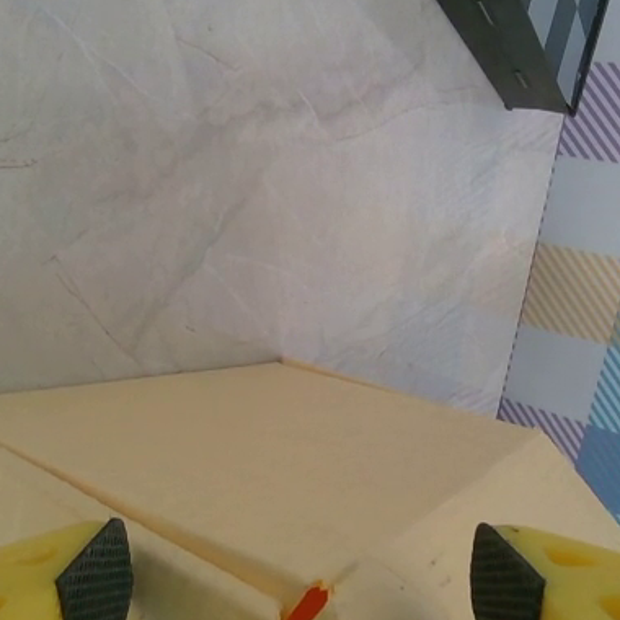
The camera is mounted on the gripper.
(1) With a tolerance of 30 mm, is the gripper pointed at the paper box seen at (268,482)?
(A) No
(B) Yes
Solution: (B) Yes
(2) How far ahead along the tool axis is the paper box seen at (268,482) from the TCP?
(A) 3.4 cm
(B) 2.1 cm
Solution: (A) 3.4 cm
